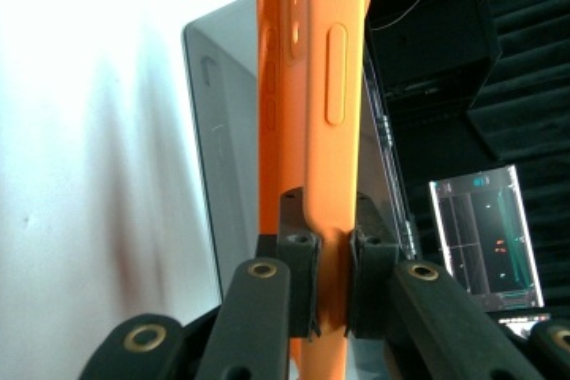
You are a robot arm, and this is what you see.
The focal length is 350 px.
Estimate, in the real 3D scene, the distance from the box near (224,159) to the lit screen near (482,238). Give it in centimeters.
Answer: 156.2
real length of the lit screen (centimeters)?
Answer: 59.9
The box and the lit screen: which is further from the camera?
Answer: lit screen
